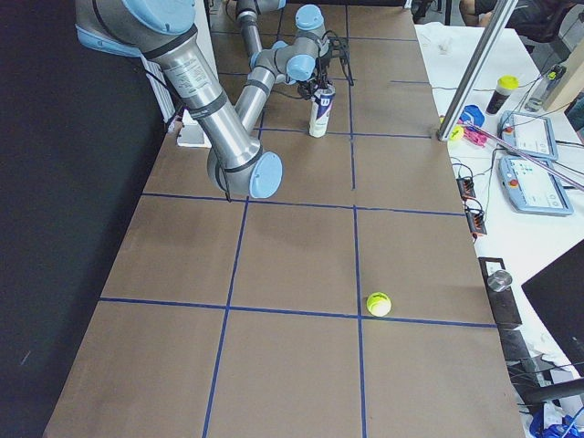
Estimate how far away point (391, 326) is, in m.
0.991
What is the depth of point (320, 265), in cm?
110.5
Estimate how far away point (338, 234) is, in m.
1.179
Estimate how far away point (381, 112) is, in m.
1.562
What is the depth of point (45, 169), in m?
0.874
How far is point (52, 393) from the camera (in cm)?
100.4
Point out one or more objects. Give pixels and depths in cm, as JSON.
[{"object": "aluminium frame post", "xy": [500, 15], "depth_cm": 101.5}, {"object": "white crumpled tissue", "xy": [444, 44], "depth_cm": 203.7}, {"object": "orange black power strip", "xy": [476, 223], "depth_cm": 128.0}, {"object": "blue cloth", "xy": [472, 113], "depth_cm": 169.2}, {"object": "cup with yellow lid", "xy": [505, 84], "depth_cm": 155.9}, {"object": "small metal cup", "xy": [498, 280], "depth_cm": 108.5}]
